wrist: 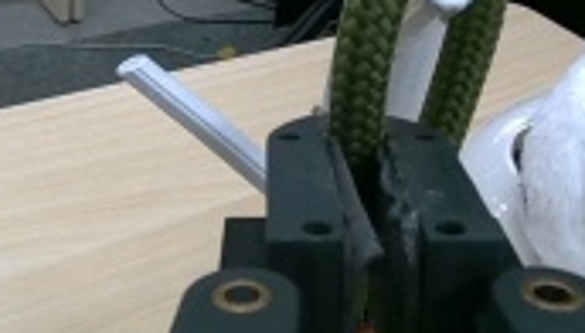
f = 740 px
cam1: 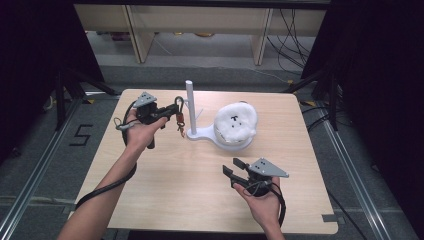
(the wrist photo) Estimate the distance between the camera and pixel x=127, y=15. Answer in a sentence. The range from the camera to pixel x=127, y=15 is 69.9 inches.
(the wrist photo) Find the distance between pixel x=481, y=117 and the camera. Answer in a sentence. The range from the camera to pixel x=481, y=117 is 19.0 inches.
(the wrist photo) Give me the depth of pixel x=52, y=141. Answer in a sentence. The estimated depth of pixel x=52, y=141 from the camera is 15.4 inches.
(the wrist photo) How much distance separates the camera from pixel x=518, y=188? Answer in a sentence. From the lens, pixel x=518, y=188 is about 9.6 inches away.
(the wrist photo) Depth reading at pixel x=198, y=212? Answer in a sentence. The image puts pixel x=198, y=212 at a depth of 14.5 inches.
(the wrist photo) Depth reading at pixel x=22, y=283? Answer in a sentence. From where the picture was taken, pixel x=22, y=283 is about 12.4 inches away.
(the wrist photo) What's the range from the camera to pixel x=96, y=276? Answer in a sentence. Along the camera's viewing axis, pixel x=96, y=276 is 12.8 inches out.
